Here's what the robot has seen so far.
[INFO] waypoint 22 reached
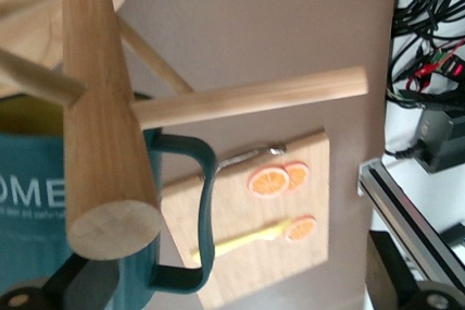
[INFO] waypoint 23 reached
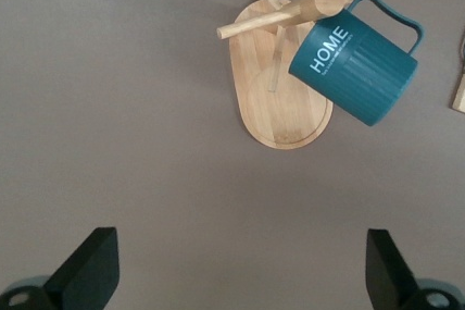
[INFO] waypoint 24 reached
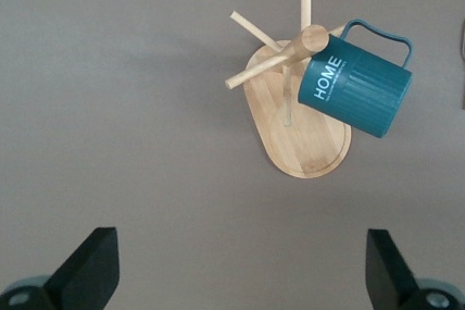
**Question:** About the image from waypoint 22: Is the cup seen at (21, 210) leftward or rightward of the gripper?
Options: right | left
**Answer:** left

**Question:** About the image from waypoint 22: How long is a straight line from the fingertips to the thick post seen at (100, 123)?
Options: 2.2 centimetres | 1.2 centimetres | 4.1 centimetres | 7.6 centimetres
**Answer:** 7.6 centimetres

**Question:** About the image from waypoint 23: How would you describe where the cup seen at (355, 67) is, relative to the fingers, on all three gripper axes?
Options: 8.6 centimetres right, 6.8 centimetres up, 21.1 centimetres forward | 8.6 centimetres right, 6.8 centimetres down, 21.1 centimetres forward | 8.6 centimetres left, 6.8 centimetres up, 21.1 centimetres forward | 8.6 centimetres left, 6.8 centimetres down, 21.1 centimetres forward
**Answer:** 8.6 centimetres right, 6.8 centimetres up, 21.1 centimetres forward

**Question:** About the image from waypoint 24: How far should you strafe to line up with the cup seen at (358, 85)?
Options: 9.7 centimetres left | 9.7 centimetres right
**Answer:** 9.7 centimetres right

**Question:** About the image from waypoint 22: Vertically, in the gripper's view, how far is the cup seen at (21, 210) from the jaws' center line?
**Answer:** 2.0 centimetres up

